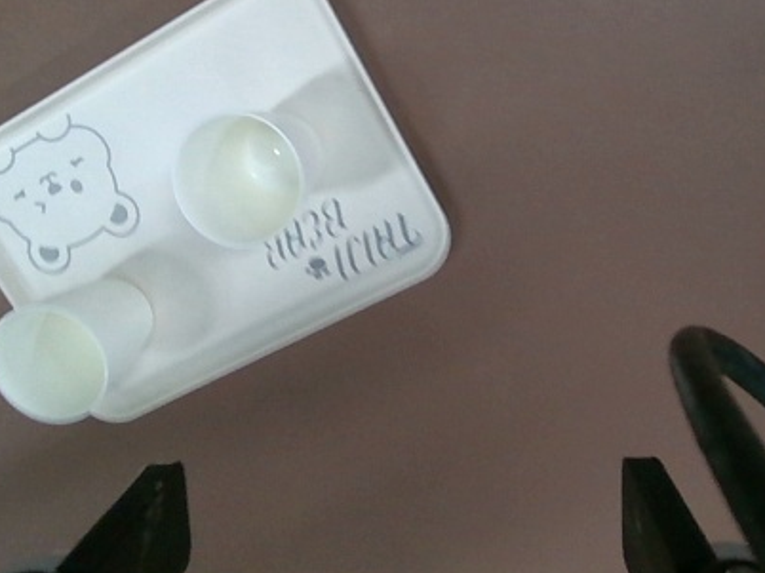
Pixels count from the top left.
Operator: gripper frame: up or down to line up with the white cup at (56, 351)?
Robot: down
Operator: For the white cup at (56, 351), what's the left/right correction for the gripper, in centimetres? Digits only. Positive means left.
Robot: +22.6
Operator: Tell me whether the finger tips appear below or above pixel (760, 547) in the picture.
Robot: above
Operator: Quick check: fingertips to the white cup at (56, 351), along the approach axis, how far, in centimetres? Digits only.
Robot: 27.6
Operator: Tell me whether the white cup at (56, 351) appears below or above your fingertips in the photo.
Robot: above
